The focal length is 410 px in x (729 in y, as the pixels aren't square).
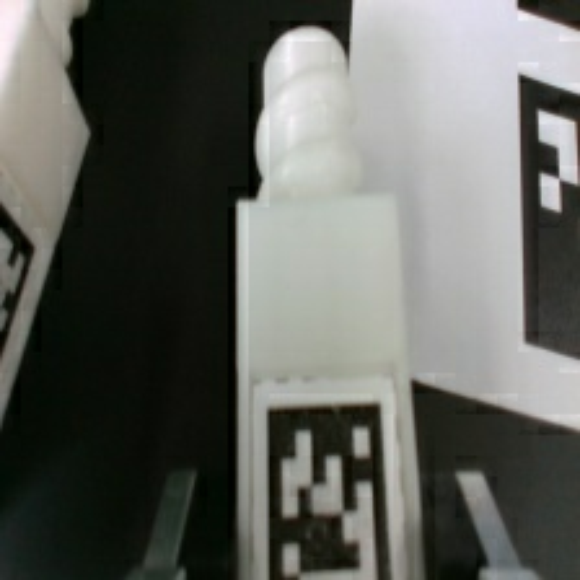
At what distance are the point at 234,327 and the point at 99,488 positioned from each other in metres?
0.036

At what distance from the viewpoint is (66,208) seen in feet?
0.337

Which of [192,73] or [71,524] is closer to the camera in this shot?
[71,524]

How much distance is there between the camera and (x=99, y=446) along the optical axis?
0.095 meters

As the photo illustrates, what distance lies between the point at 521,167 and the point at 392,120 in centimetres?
3.9

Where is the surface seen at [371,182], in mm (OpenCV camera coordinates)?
(22, -16, 114)

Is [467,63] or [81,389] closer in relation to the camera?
[81,389]

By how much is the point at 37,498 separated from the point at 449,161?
115 millimetres

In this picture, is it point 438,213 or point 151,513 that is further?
point 438,213

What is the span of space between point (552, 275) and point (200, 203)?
98 millimetres

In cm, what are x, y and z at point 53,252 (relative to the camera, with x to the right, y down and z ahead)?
(-5.9, -0.5, 10.1)

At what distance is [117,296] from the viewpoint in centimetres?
10.1

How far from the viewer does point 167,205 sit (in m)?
0.107

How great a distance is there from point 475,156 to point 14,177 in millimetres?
116

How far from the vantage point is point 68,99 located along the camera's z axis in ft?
0.312

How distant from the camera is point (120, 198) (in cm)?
10.6

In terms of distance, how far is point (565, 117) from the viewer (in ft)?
0.413

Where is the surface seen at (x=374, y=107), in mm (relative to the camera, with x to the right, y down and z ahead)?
(23, -29, 119)

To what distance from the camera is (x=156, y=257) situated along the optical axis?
0.341 feet

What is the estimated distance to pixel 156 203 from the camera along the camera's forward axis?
0.349 ft

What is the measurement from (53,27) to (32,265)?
3.1 cm
